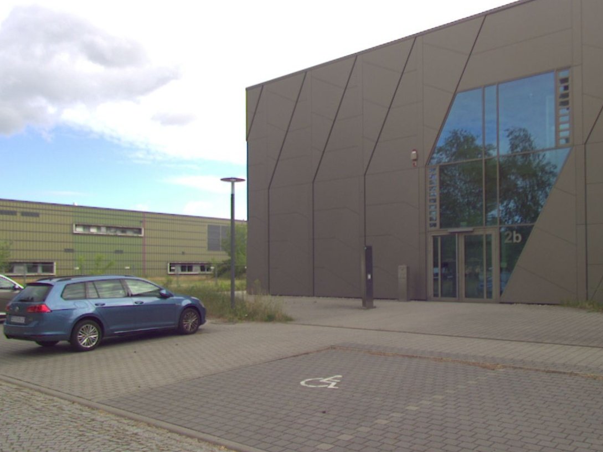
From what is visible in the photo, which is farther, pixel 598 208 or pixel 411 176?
pixel 411 176

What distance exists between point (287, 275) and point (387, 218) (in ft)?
19.0

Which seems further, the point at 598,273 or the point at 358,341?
the point at 598,273

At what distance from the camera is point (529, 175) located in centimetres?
4157

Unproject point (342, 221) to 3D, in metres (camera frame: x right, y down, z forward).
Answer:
(1.72, -0.20, 23.02)

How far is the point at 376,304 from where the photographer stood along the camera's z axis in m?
19.5

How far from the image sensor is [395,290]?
69.2ft

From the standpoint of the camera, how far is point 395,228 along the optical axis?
21286mm

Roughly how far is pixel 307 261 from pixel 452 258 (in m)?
6.90

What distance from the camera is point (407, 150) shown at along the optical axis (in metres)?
21.1

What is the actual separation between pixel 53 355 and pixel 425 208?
13960 mm

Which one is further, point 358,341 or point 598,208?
point 598,208

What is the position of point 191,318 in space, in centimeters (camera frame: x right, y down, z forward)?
(-262, 216, 1311)

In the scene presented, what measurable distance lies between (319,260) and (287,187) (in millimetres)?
3754

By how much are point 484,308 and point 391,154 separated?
753 cm

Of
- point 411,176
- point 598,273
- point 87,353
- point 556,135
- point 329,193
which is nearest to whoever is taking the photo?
point 87,353

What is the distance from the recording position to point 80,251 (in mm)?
76617

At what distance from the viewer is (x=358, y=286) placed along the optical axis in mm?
22275

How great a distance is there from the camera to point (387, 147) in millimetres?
21766

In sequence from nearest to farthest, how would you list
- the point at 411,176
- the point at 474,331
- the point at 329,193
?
1. the point at 474,331
2. the point at 411,176
3. the point at 329,193

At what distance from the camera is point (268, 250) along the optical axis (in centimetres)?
2578

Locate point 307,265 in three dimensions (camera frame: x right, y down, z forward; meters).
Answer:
(0.27, 1.69, 24.09)

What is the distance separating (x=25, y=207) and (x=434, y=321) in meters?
69.3
